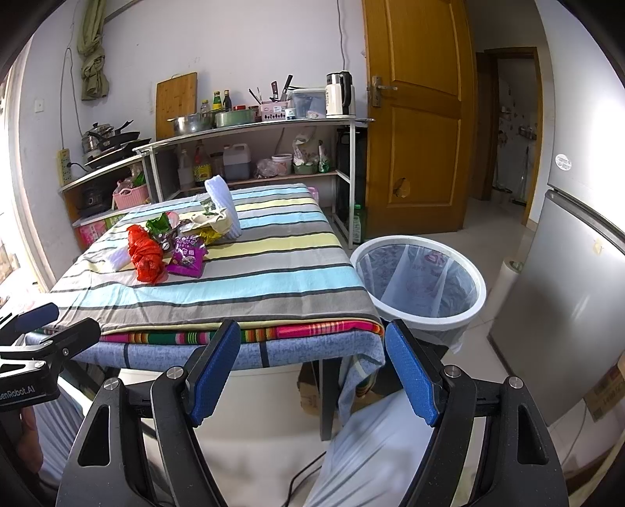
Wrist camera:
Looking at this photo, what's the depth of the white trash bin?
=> 48.3 centimeters
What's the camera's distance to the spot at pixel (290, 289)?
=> 27.8 centimeters
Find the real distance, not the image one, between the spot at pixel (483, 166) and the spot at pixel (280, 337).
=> 309.9 centimeters
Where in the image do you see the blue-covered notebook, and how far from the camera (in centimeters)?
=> blue-covered notebook not found
